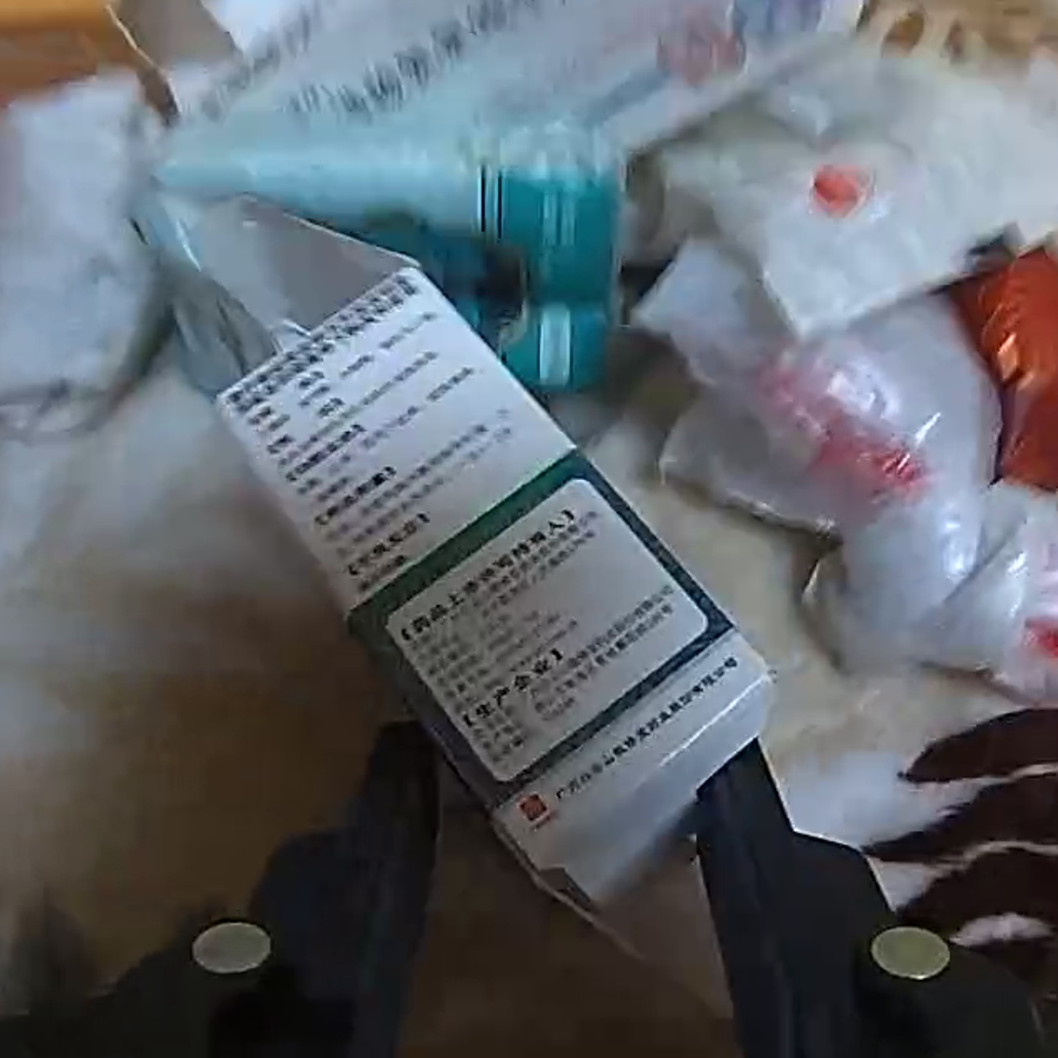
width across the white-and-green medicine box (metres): 0.03
